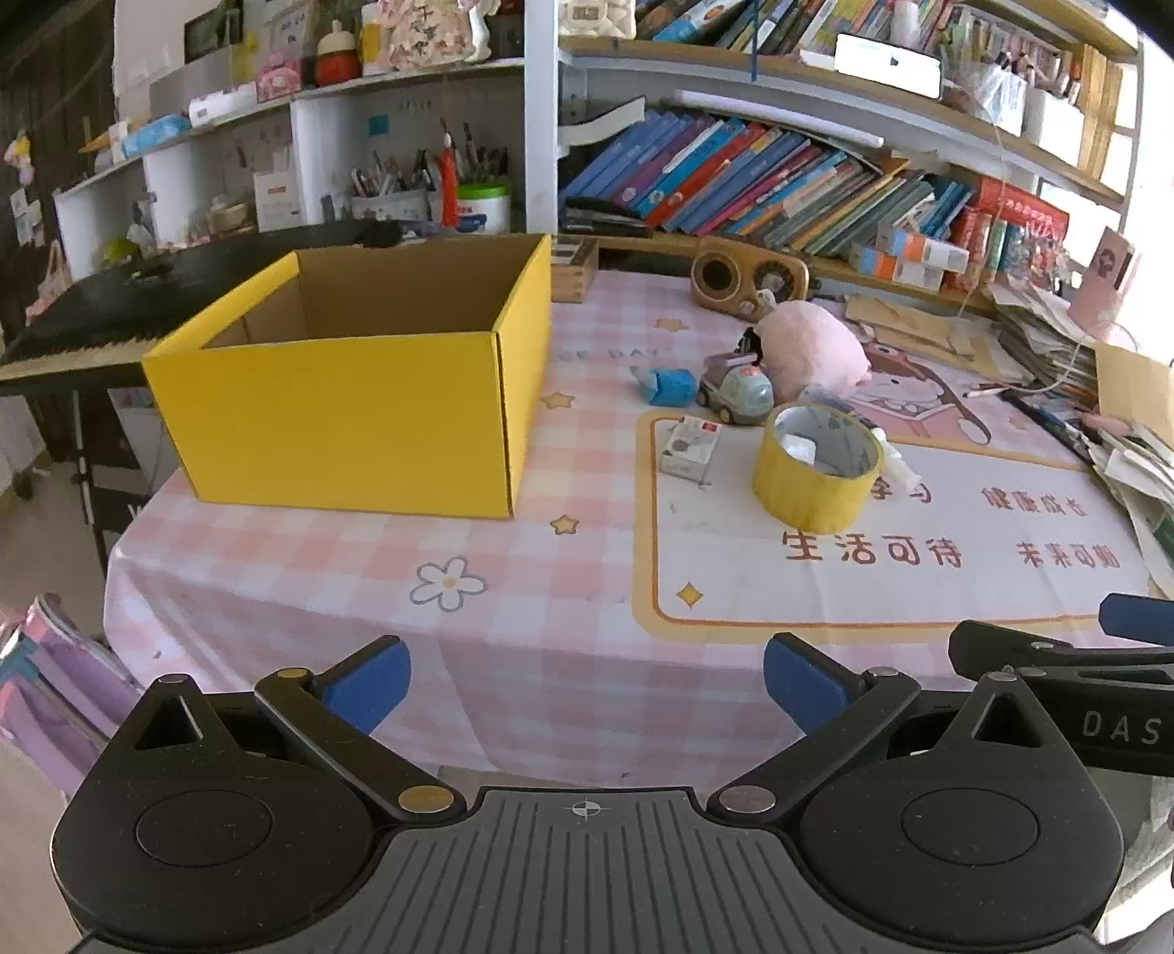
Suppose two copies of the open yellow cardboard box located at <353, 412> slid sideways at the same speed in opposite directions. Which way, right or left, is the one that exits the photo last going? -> right
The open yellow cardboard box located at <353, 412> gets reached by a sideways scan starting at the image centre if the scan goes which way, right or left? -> left
